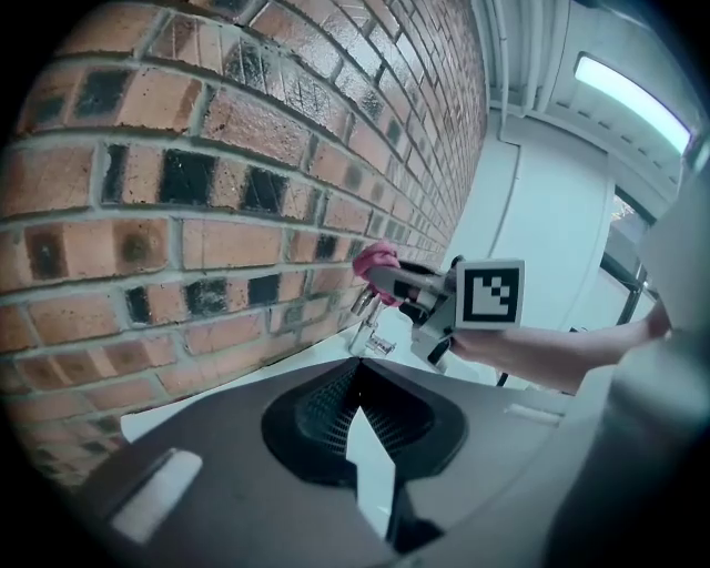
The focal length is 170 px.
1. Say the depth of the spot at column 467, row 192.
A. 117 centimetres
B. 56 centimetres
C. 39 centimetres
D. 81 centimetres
A. 117 centimetres
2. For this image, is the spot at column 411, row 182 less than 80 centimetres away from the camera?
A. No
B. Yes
B. Yes
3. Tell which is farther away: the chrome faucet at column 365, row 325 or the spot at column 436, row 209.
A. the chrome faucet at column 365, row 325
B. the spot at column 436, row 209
B. the spot at column 436, row 209
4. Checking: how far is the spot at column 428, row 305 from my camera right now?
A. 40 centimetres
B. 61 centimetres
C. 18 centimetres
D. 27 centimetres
C. 18 centimetres
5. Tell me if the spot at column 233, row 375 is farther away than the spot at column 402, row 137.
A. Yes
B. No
B. No
